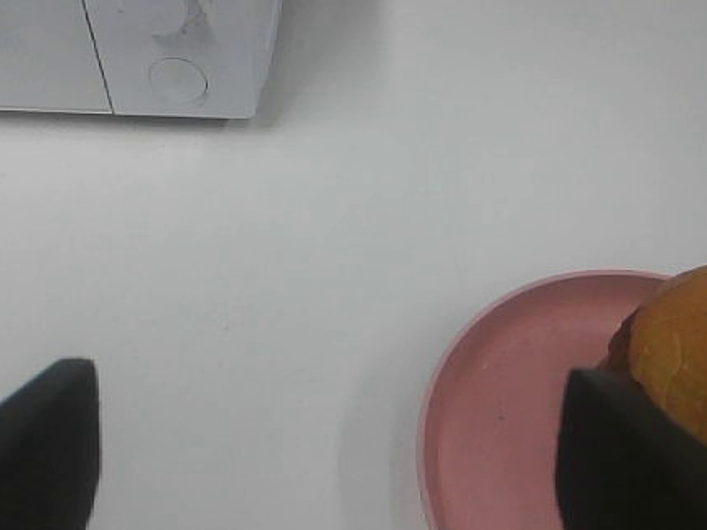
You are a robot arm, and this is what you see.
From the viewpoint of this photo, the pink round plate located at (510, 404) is 401 millimeters away.
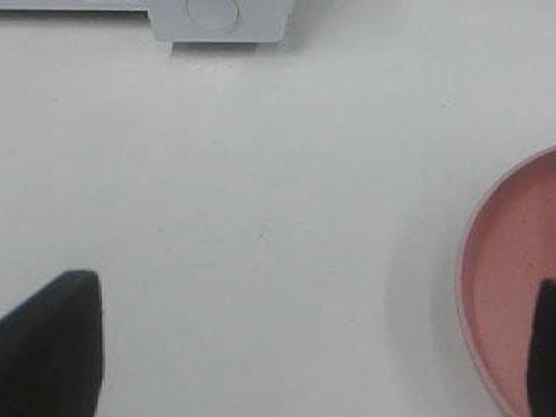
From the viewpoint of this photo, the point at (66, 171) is 483 millimeters away.
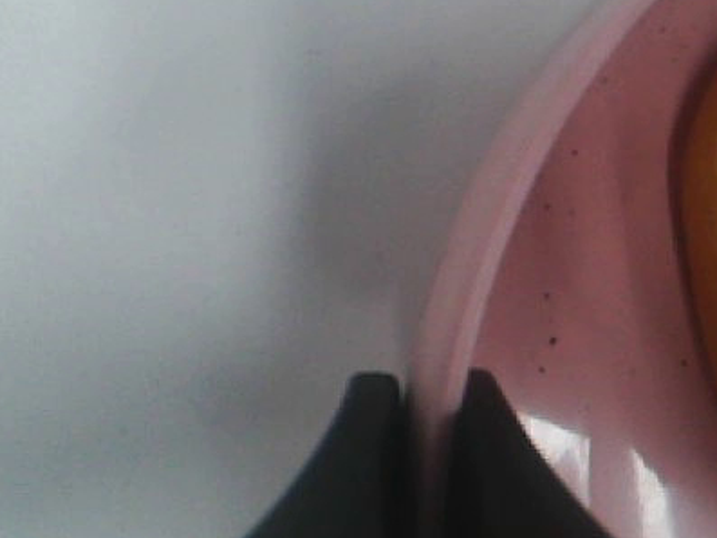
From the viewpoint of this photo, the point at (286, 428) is 156 millimeters away.
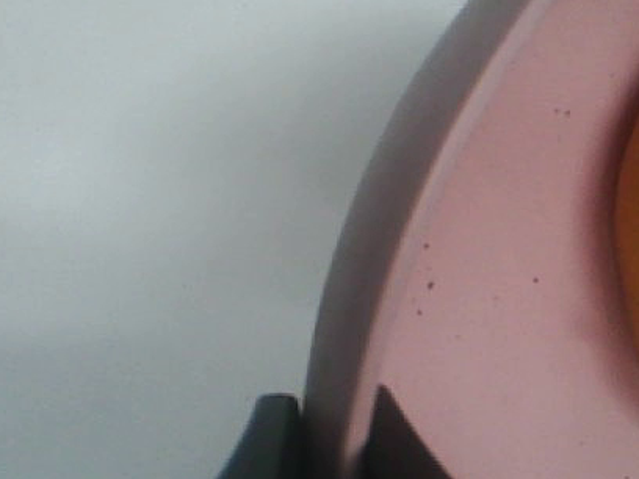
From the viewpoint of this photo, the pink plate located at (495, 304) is 132 millimeters away.
